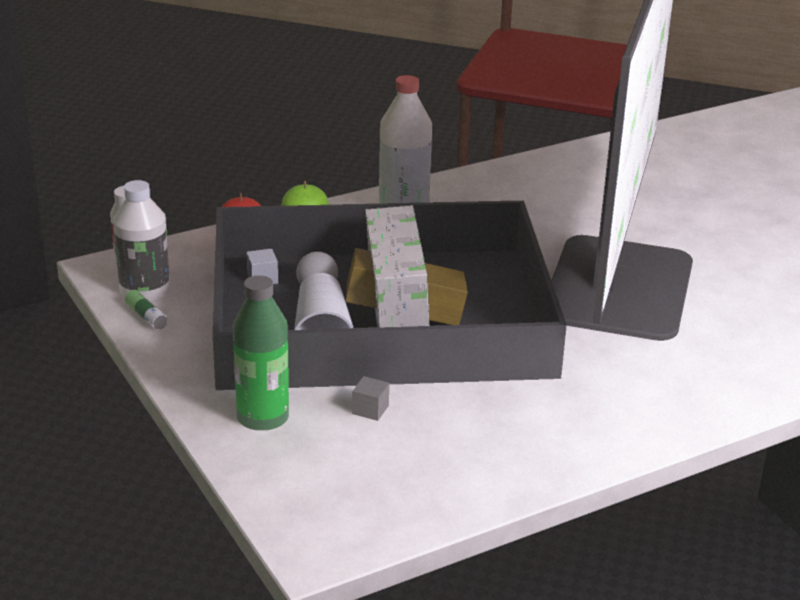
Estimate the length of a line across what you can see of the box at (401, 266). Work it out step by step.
Physical span ~ 5.8 cm
Opposite edges: (374, 270), (424, 264)
Apparent span = sqrt((424 - 374)**2 + (270 - 264)**2) = 50 px
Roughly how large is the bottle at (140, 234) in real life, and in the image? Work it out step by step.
Physical span ~ 14.8 cm
Opposite edges: (136, 181), (145, 297)
Apparent span = sqrt((145 - 136)**2 + (297 - 181)**2) = 116 px
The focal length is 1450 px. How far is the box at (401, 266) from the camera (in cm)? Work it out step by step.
Distance from the camera = focal length * physical span / apparent span = 1450 * 5.8 / 50 = 168.2 cm
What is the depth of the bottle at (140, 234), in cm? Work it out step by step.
Distance from the camera = focal length * physical span / apparent span = 1450 * 14.8 / 116 = 185.0 cm
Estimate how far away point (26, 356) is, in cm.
334.7
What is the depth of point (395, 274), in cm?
167.9
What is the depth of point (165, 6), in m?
5.250
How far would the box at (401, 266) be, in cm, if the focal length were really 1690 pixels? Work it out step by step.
Distance from the camera = focal length * physical span / apparent span = 1690 * 5.8 / 50 = 196.0 cm
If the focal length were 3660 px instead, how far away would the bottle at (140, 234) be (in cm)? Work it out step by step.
Distance from the camera = focal length * physical span / apparent span = 3660 * 14.8 / 116 = 467.0 cm
